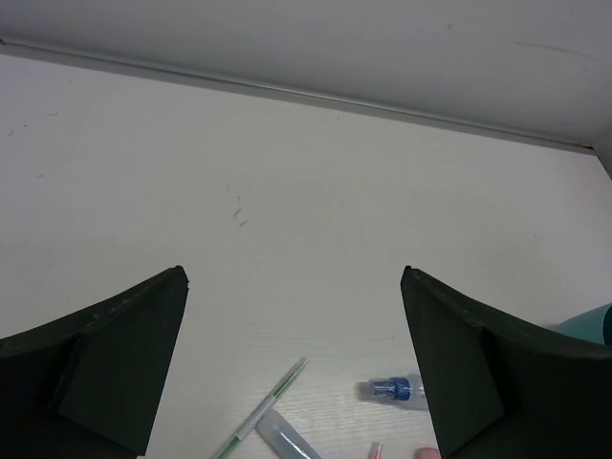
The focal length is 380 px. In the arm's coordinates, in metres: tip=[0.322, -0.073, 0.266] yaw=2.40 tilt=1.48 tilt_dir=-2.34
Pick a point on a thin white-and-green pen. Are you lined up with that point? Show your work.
Thin white-and-green pen: pixel (264, 406)
Where the gripper would land, going straight down: (223, 400)
Gap right in the image ≈ 0.038 m
Gap up in the image ≈ -0.004 m
Image right, in the arm's axes = (cos(yaw), sin(yaw)) = (cos(2.40), sin(2.40)) = (-0.737, 0.675)
Image up, in the arm's axes = (-sin(yaw), cos(yaw)) = (-0.675, -0.737)
Move = gap right × image right + gap up × image up = 0.038 × (-0.737, 0.675) + (-0.004) × (-0.675, -0.737) = (-0.025, 0.029) m
Target = tip + move = (0.322, -0.073) + (-0.025, 0.029) = (0.297, -0.044) m
Length of the move = √((-0.025)² + 0.029²) = 0.038 m
Lined up (within 0.02 m)? 0.038 ≥ 0.02, so no
